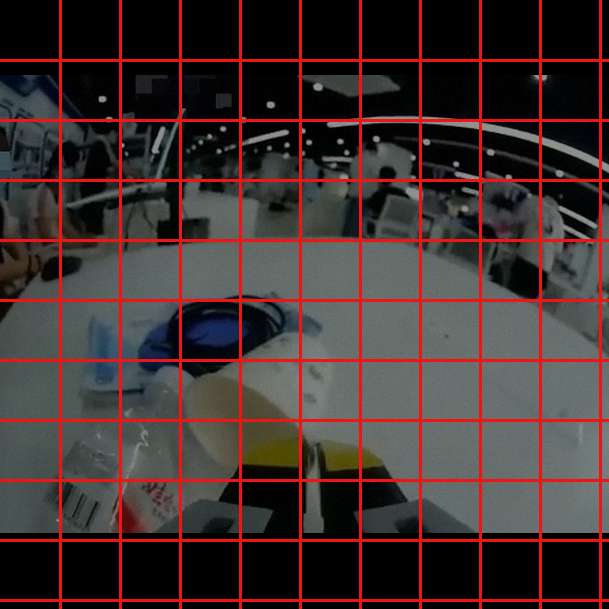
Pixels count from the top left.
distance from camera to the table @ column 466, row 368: 9.7 inches.
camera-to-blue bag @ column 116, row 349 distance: 7.2 inches.
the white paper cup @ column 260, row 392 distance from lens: 4.2 inches.
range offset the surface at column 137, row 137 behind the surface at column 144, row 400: 116.7 inches.
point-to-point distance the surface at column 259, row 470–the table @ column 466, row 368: 10.3 inches.
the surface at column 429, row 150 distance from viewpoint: 160.0 inches.
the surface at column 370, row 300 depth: 15.0 inches.
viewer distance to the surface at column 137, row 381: 6.2 inches.
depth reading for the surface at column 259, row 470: 3.0 inches.
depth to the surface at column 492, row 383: 8.8 inches.
